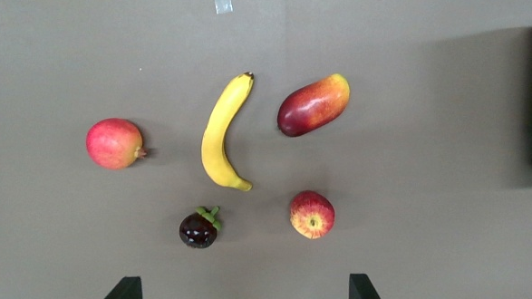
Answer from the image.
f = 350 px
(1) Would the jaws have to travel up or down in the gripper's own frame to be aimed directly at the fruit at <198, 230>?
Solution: down
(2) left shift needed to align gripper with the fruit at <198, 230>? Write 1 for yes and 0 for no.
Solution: 1
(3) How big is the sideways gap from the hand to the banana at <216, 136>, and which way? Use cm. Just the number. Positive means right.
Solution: -7.3
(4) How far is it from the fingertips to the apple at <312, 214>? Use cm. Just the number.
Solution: 38.4
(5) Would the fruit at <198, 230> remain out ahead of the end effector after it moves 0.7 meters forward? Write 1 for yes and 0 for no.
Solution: 0
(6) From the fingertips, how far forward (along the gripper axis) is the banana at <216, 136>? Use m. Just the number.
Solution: 0.381
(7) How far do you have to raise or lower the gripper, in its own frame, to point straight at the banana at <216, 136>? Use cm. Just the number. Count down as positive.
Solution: -5.1
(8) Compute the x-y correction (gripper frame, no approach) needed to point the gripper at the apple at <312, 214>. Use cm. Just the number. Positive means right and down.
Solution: 7.4, 6.8
